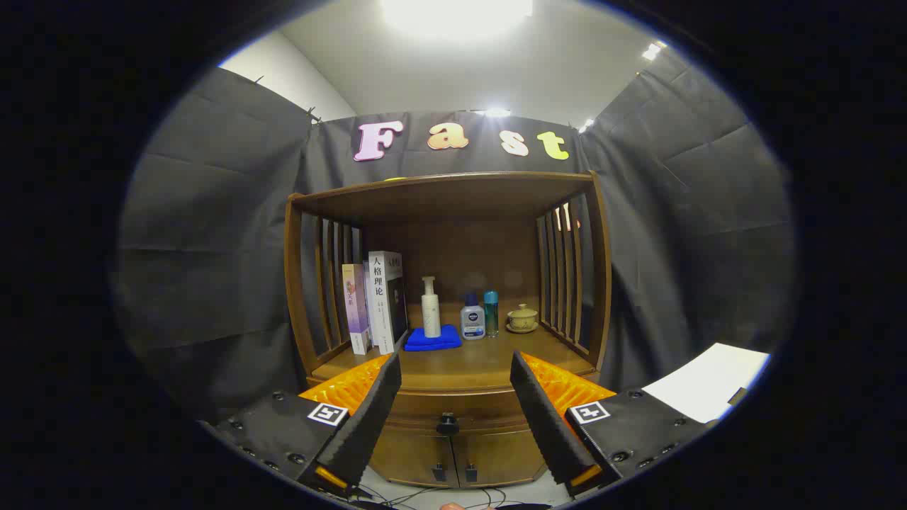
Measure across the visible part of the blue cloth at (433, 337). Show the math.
Physical size ≈ 12.8 cm
Edge pixels: (406, 341), (459, 335)
Size in pixels = sqrt((459 - 406)^2 + (341 - 335)^2) = 53 px
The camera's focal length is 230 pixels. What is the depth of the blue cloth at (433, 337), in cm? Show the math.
Distance = focal length * physical size / size in pixels = 230 * 12.8 / 53 = 55.5 cm
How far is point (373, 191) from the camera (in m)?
0.36
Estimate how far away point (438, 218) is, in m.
0.63
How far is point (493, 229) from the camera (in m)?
0.68
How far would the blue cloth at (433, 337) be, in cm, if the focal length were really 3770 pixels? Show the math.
Distance = focal length * physical size / size in pixels = 3770 * 12.8 / 53 = 910.5 cm
